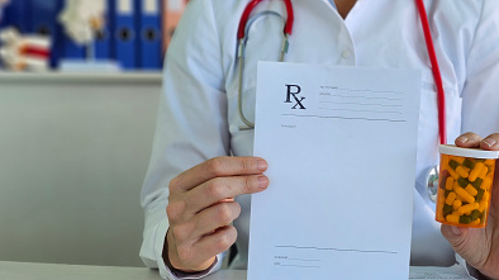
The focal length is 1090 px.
nearer the camera, the pill bottle or point <232, 107>	the pill bottle
nearer the camera, point <293, 89> or point <158, 241>	point <293, 89>
point <488, 100> camera depth	122.6 centimetres
straight-line distance point <293, 89> to the pill bottle at <465, 185>	17.0 centimetres
